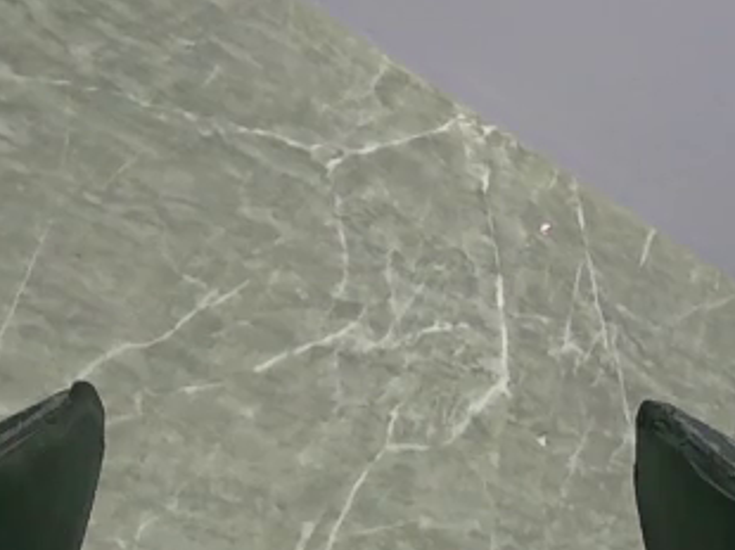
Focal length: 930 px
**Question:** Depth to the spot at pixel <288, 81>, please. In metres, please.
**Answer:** 0.643 m

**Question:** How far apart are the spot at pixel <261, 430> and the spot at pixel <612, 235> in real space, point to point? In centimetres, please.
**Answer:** 41.1 cm

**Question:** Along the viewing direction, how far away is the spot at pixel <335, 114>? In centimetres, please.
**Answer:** 65.1 cm

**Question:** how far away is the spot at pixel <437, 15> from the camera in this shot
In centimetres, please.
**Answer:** 71.0 cm

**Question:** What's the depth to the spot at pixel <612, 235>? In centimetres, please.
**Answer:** 76.7 cm

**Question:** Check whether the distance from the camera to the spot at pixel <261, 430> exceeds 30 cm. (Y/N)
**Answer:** Y

